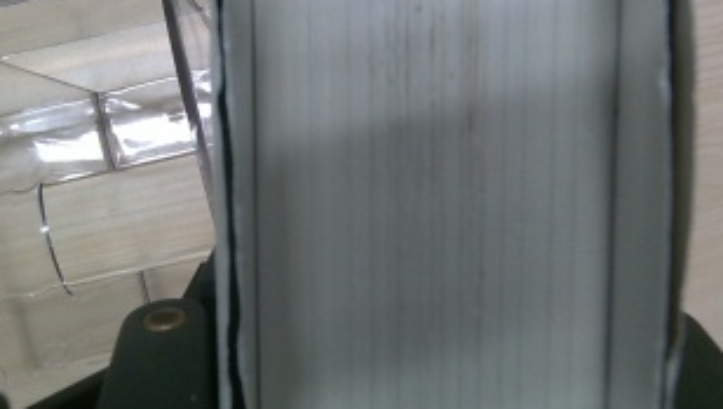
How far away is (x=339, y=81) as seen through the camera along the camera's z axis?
0.059 metres

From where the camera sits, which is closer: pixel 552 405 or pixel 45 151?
pixel 552 405

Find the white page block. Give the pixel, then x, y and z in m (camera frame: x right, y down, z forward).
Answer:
[444, 189], at (0.010, -0.002, 0.061)

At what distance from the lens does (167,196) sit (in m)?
0.265

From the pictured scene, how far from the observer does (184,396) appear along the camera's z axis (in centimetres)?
6.0

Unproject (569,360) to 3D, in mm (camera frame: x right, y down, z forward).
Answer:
(25, 19, 63)

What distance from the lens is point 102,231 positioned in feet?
0.867

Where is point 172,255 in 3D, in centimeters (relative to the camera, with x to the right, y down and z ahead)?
(-10.2, 2.7, 26.8)

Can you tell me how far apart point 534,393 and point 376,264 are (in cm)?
2.5

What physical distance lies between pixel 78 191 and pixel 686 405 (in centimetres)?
27.6

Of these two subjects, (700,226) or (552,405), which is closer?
(552,405)

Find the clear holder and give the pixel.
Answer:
(55, 200)

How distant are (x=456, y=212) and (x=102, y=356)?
272 millimetres

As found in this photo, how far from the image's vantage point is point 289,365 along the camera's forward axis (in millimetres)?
62

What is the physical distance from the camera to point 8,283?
0.262m

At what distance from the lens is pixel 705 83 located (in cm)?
28.2

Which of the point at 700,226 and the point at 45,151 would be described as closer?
the point at 45,151

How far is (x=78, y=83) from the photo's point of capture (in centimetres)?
25.6

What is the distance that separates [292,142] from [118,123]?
0.772 ft
